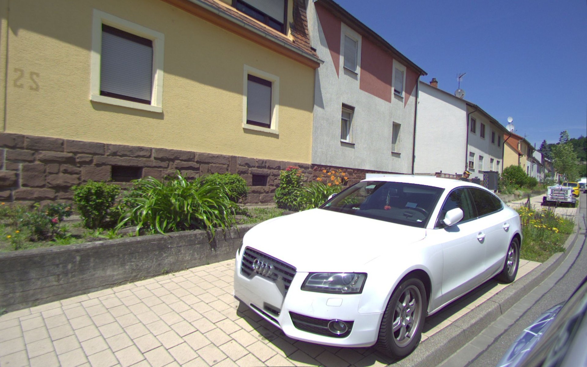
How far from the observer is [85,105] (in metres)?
5.72

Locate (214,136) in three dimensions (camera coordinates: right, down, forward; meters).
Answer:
(-1.91, -1.06, 7.75)

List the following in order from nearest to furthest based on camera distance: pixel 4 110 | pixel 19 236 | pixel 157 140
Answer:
pixel 19 236, pixel 4 110, pixel 157 140

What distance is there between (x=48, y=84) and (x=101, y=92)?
903 millimetres

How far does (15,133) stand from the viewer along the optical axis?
16.4 feet

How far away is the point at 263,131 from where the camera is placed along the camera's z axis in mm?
8916

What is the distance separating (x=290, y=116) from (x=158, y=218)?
5860 millimetres

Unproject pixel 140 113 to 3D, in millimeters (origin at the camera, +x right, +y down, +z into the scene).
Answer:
(-3160, -1369, 6443)

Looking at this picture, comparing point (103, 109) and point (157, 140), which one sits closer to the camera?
point (103, 109)

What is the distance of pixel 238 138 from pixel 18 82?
453cm

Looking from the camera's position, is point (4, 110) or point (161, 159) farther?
point (161, 159)

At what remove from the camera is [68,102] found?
5534 mm

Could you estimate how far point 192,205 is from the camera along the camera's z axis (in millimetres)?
4912

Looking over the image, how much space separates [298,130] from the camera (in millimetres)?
10000

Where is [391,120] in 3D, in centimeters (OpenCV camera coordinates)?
(486, -271, 1451)

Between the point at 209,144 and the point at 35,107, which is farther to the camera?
the point at 209,144

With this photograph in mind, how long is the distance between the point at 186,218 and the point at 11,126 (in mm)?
3263

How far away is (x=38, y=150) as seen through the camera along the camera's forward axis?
5.23 meters

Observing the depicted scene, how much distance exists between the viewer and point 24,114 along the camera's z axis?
16.8 ft

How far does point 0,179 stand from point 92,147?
4.62ft

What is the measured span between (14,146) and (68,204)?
1.87 m

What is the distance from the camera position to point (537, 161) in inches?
2452

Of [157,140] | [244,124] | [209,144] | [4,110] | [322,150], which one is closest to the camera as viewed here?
[4,110]
